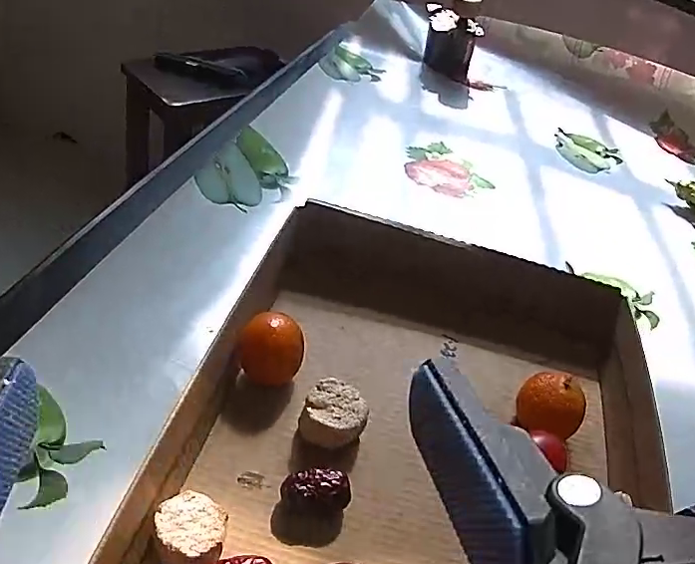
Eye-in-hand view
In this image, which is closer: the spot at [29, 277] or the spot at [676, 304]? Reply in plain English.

The spot at [29, 277] is closest.

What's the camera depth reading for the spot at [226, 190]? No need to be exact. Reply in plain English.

Looks like 369 millimetres.

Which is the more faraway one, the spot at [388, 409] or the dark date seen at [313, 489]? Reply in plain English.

The spot at [388, 409] is more distant.

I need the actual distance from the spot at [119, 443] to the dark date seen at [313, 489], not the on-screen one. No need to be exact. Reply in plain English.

~83 millimetres

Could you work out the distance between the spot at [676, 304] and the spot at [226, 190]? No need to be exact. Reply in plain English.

The distance is about 324 millimetres.

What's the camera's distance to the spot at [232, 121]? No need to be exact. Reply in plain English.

The depth is 428 millimetres.

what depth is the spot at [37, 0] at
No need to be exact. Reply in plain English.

Around 1443 millimetres.

